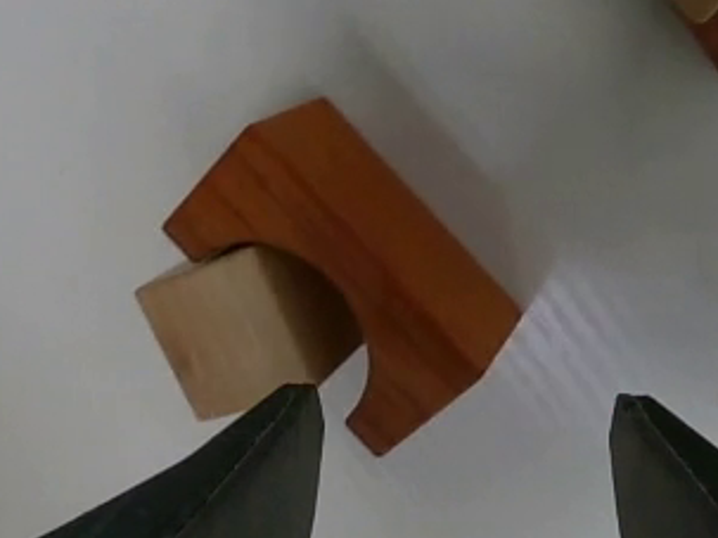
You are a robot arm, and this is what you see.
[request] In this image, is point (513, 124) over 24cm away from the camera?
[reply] Nope
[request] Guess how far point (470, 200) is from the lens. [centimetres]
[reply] About 18.3cm
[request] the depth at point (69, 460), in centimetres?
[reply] About 25.3cm
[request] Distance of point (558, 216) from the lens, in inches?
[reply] About 7.0in
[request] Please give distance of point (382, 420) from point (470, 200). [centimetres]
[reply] About 4.6cm
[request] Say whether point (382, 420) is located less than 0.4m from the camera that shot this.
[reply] Yep
